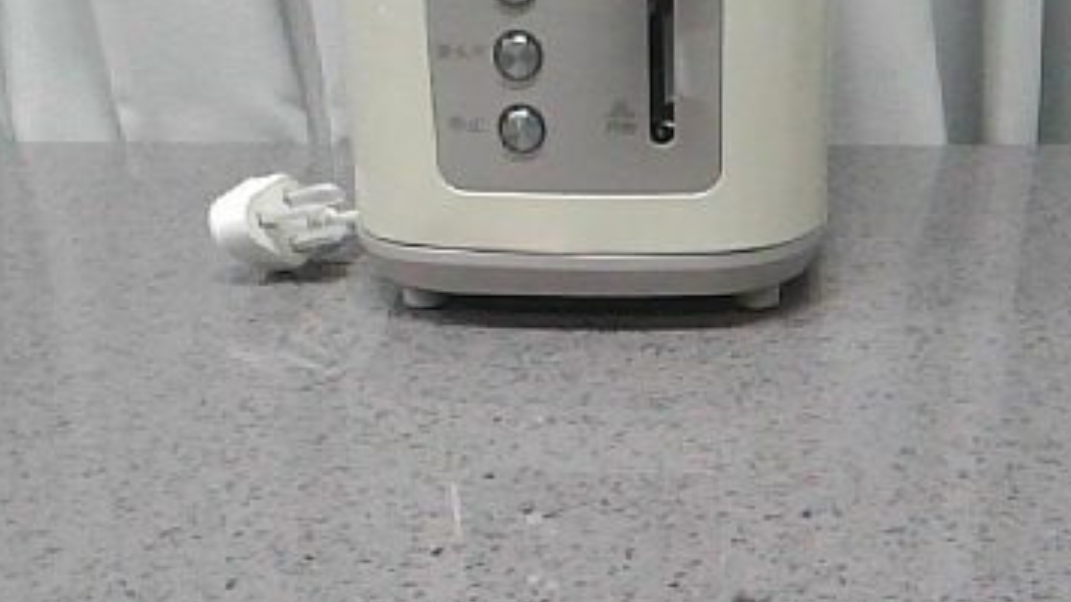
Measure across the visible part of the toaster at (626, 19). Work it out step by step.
True span: about 13.8 cm
Edge pixels: (343, 9), (824, 26)
Apparent span = sqrt((824 - 343)^2 + (26 - 9)^2) = 481 px
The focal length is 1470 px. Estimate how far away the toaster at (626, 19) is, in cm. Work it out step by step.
Distance from the camera = focal length * true span / apparent span = 1470 * 13.8 / 481 = 42.2 cm
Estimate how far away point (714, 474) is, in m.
0.359
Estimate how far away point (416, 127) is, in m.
0.428
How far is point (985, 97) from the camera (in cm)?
69.0
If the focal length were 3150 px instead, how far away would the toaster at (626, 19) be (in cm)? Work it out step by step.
Distance from the camera = focal length * true span / apparent span = 3150 * 13.8 / 481 = 90.4 cm
